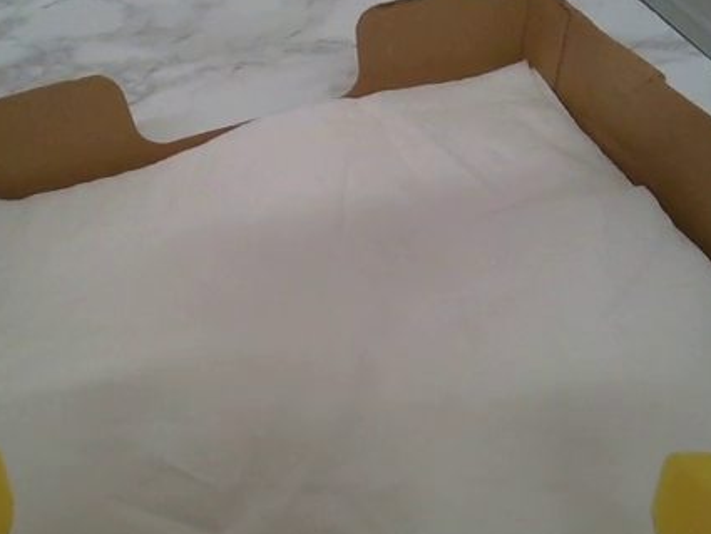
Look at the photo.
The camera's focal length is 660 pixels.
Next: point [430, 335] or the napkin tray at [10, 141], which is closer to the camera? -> point [430, 335]
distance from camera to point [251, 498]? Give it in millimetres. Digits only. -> 147
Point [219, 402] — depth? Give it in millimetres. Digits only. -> 161
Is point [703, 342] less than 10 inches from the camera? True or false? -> true
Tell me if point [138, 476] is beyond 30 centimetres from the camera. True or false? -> false
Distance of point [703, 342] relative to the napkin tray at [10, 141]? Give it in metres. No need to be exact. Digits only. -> 0.20
